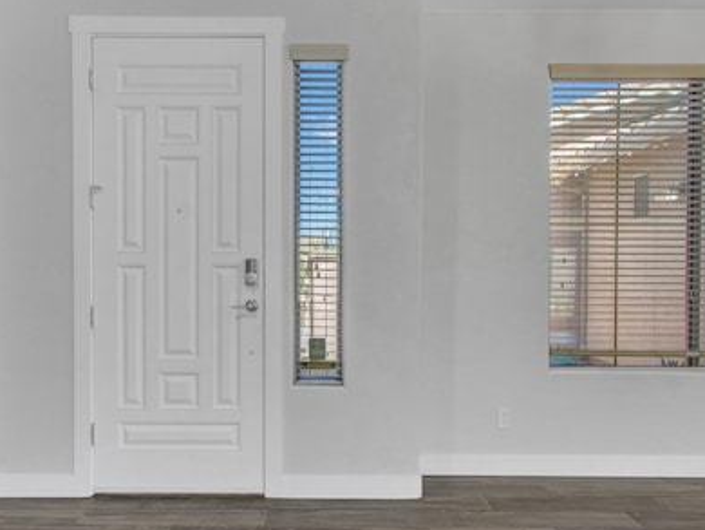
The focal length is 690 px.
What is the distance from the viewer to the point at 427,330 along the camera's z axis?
13.1 feet

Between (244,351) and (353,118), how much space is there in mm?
1332

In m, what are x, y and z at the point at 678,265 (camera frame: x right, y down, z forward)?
(1.88, 0.00, 4.07)

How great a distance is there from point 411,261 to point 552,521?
1411mm

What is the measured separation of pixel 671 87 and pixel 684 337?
144 centimetres

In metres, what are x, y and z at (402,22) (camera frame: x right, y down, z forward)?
(0.25, -1.24, 3.57)

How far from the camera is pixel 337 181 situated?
3.63 meters

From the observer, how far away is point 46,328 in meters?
3.53

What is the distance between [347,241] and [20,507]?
6.88 feet

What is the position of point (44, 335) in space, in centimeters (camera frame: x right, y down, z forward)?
(-159, 36, 352)

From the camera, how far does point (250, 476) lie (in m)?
3.57

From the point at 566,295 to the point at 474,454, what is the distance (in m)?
1.06

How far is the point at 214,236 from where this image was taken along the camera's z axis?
357 cm

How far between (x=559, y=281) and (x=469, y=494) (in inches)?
52.1

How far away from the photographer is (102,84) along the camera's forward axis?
353 centimetres

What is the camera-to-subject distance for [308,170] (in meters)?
3.63

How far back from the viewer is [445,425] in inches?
158

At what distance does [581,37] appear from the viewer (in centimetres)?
403
